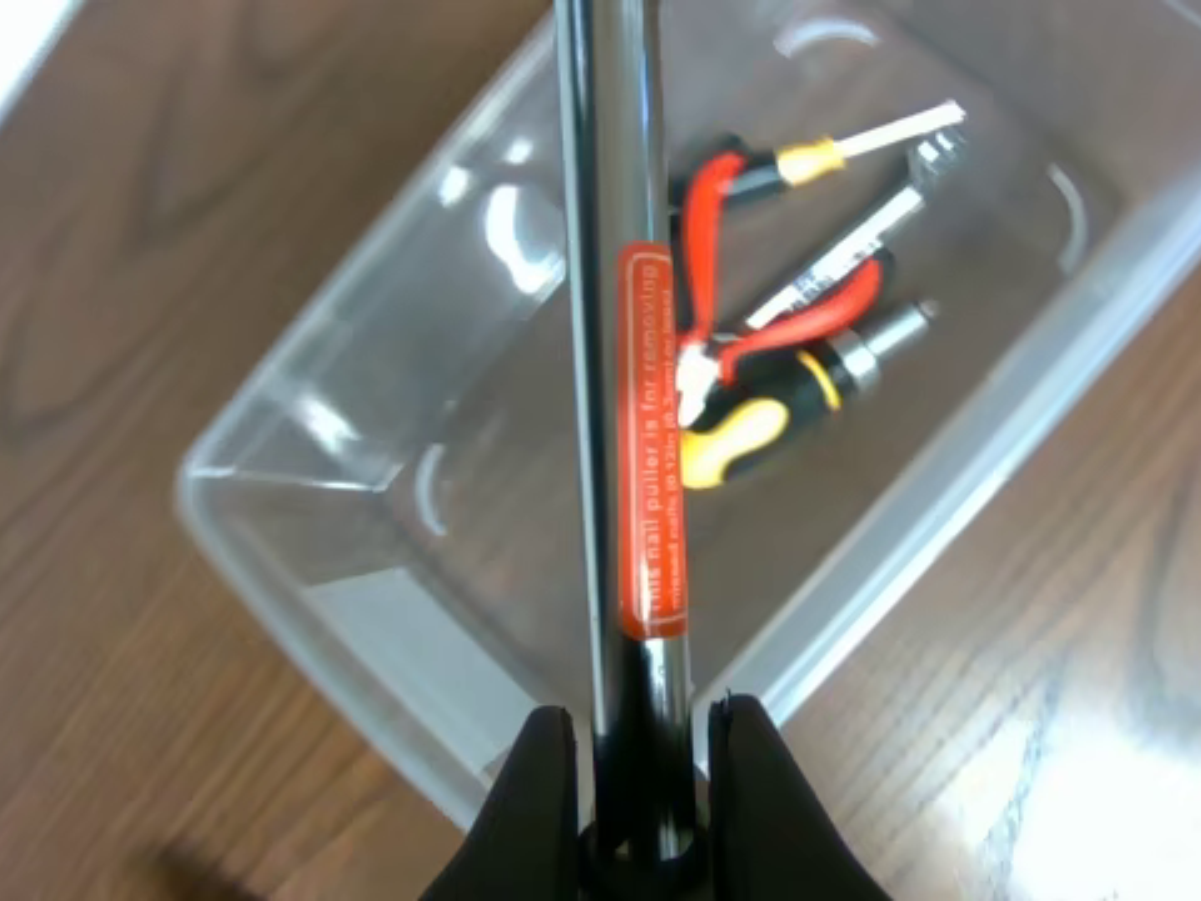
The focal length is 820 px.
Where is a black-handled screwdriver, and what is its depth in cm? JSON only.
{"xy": [791, 389], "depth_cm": 30.1}
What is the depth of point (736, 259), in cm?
33.1
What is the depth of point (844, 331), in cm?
31.2
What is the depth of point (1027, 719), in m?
0.302
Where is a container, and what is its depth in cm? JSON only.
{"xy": [381, 474], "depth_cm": 34.5}
